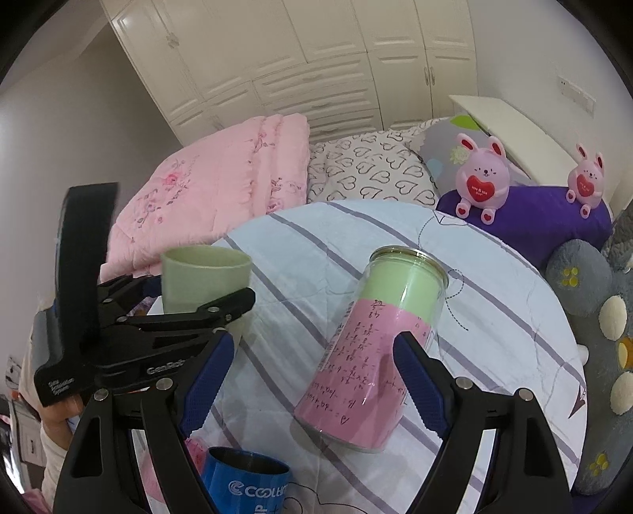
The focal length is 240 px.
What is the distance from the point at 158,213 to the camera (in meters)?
0.77

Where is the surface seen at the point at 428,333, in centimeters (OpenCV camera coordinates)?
(7.3, 4.0, 13.9)

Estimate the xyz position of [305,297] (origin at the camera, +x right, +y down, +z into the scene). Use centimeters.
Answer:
(-0.7, 2.5, 23.5)

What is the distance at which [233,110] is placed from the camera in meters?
1.43

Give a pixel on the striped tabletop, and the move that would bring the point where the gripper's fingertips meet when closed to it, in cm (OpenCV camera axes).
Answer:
(514, 316), offset (17.7, 0.3, 2.7)

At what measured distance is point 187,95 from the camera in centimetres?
128.7

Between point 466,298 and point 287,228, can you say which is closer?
point 466,298

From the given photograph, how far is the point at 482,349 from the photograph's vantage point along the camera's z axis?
156 mm

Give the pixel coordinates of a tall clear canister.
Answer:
(376, 352)

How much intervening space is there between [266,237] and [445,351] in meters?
0.23

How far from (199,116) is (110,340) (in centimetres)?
198.1

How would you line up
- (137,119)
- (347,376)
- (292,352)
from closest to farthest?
(347,376), (292,352), (137,119)

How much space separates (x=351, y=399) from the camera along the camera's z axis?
11.8 cm

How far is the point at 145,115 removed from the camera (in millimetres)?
2091

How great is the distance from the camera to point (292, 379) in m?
0.19

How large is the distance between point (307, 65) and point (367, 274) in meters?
1.66

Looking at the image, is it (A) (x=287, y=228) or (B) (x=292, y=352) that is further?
(A) (x=287, y=228)

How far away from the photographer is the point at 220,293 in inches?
6.17

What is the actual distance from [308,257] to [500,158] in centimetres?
37.9
